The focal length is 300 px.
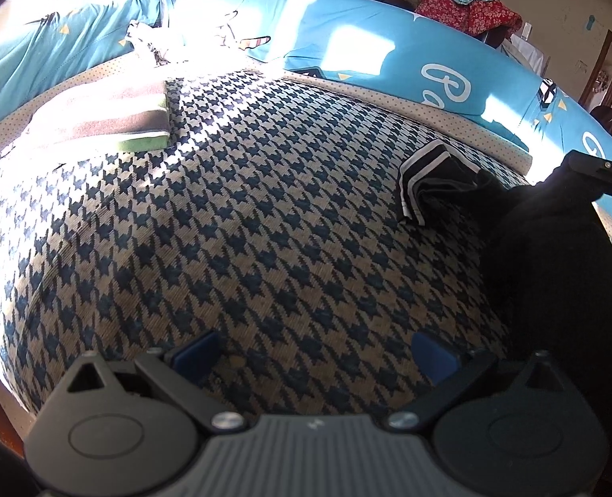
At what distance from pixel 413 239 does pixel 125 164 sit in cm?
26.5

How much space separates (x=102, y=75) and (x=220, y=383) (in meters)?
0.510

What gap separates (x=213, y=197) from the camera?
0.738 feet

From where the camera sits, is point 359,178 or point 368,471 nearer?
point 368,471

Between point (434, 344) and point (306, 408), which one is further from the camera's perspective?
point (306, 408)

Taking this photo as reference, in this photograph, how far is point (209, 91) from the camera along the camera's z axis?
1.130ft

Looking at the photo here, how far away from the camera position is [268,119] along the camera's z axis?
12.55 inches

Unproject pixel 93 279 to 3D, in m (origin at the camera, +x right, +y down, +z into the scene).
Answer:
(-0.136, 0.018, 0.154)

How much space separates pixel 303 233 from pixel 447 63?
37.9 centimetres

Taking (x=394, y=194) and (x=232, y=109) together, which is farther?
(x=232, y=109)

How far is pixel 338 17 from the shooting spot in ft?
1.214

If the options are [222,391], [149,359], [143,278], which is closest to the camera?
[149,359]

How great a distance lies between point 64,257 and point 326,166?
236 millimetres

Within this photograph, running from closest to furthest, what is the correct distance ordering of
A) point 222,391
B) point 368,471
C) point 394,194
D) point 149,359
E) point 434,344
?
point 368,471 < point 149,359 < point 434,344 < point 222,391 < point 394,194

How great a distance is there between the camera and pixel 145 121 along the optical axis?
0.249m

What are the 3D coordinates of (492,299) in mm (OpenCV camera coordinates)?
(155, 41, 210)

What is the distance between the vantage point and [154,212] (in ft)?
0.640

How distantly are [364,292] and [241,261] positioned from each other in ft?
0.272

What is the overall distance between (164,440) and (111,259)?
155mm

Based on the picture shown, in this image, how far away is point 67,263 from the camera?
15.5 cm

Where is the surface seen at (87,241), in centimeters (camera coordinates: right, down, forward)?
(-15.6, -0.7, 17.0)

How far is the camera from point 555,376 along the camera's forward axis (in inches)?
2.42

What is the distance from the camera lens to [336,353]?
0.160 metres
